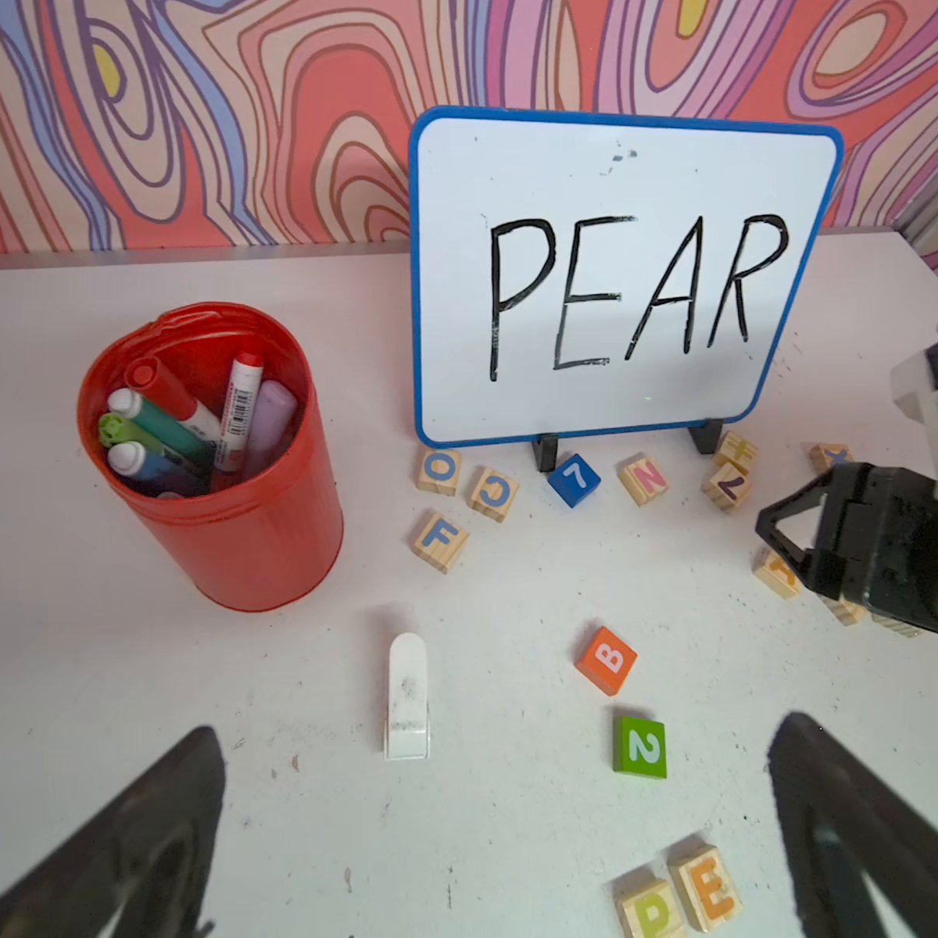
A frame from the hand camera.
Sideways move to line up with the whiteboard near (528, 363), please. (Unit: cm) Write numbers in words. Right: four centimetres
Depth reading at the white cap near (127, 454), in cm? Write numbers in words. Twenty-four centimetres
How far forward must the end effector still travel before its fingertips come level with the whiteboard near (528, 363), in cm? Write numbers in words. Thirty-two centimetres
